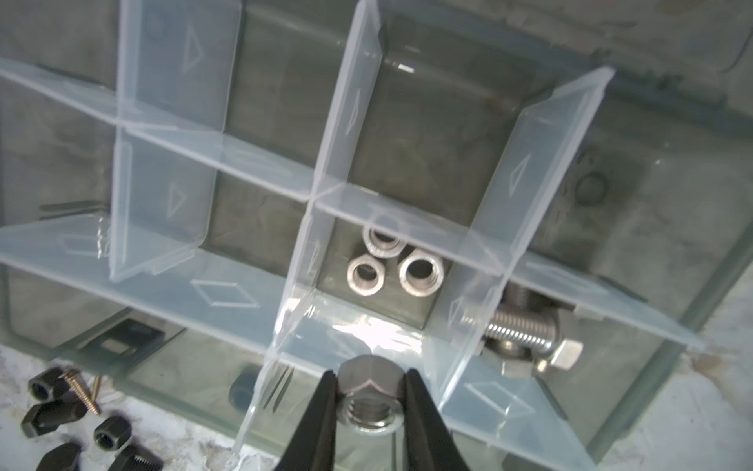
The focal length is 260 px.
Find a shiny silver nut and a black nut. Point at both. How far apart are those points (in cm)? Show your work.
Shiny silver nut: at (422, 269), depth ≈ 14.8 cm
Black nut: at (113, 430), depth ≈ 20.8 cm
Gap in the image plane ≈ 26.4 cm
Depth gap = 20.8 − 14.8 = 6.0 cm
Total distance = √(gap in the image plane² + depth gap²) = √(26.4² + 6.0²) = 27.1 cm
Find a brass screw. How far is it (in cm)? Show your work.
Pixel: (71, 376)
Edge pixels: (67, 371), (100, 412)
Apparent size = √((100 − 67)² + (412 − 371)²) = 53 px
Real size ≈ 4.0 cm
Depth = focal length × real size ÷ apparent size = 260 × 4.0 ÷ 53 = 19.6 cm
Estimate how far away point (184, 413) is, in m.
0.136
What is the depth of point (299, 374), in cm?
17.7
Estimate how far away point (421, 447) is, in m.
0.064
